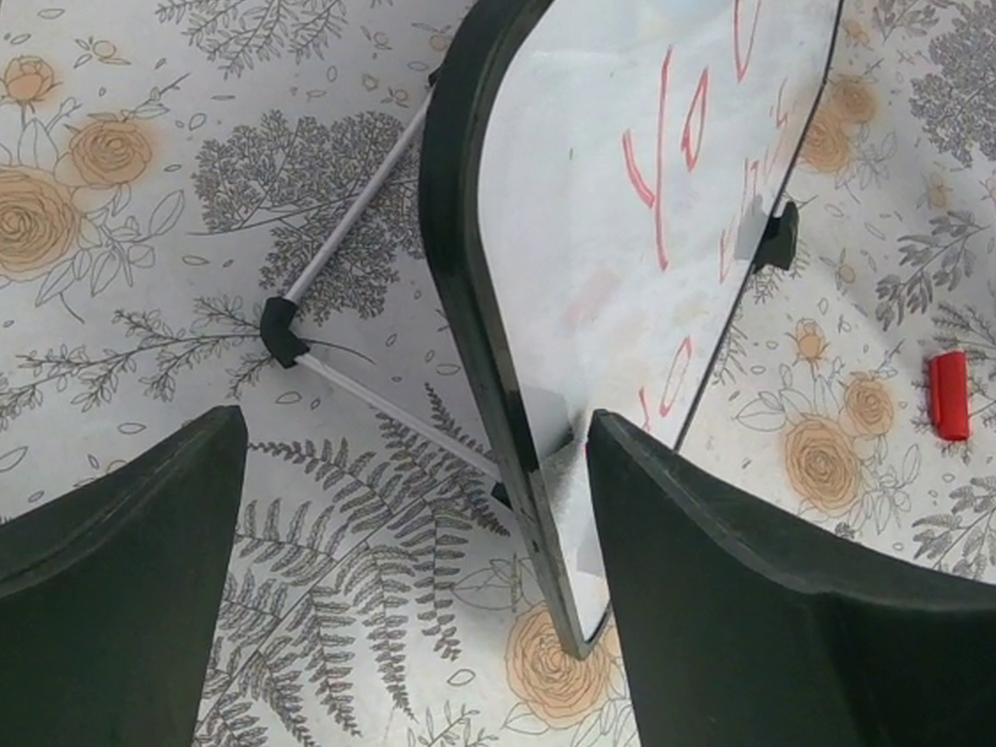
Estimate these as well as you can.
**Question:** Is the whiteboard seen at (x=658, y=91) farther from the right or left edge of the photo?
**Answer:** Left

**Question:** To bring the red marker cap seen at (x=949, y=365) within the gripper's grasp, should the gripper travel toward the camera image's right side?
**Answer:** Yes

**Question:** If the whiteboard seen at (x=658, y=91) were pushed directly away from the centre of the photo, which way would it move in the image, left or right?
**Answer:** Right

